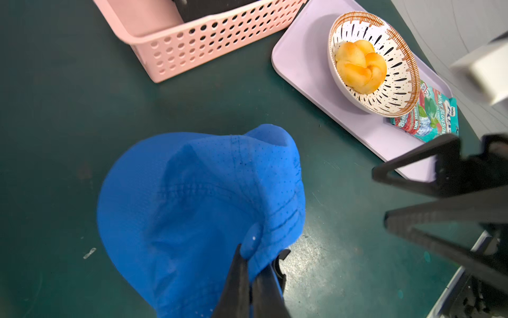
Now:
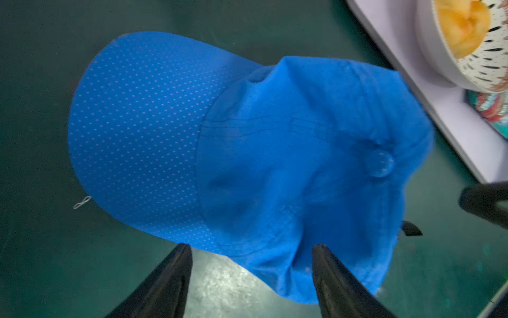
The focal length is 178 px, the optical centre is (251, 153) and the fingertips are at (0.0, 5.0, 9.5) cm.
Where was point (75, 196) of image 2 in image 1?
[84, 249]
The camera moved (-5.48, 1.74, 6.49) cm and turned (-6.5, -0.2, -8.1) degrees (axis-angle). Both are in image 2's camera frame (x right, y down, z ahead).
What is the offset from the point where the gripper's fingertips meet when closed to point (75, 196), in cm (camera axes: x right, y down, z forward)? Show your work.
Same point in image 1: (84, 249)
Lens distortion: small
With the camera's turn undone = (84, 249) rotated by (6.5, 0.2, 8.1) degrees = (83, 201)
Shift in x = 83 - 75 = 8 px, too small to triangulate
Estimated depth: about 13.5 cm
Right of the camera: about -13.3 cm
Down from the camera: about 3.0 cm
From the fingertips = (right, down, depth) - fingertips = (-13.3, 3.0, 13.5) - (0.0, 5.0, 9.5) = (-13.3, -2.0, 4.0) cm
If I closed now, would that point be between the fingertips? no
